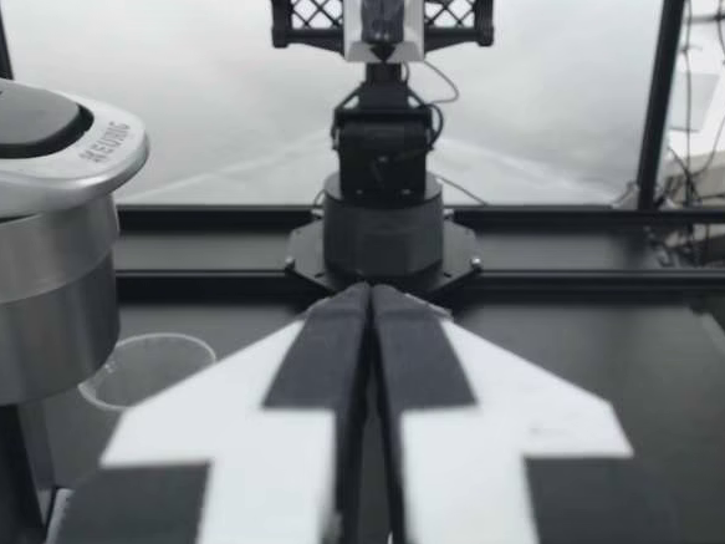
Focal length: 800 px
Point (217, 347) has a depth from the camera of 70.6cm.
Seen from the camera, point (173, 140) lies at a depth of 99.9cm.
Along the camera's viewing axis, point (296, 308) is 76.3cm out.
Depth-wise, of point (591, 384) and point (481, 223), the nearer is point (591, 384).
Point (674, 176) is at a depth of 100.7cm.
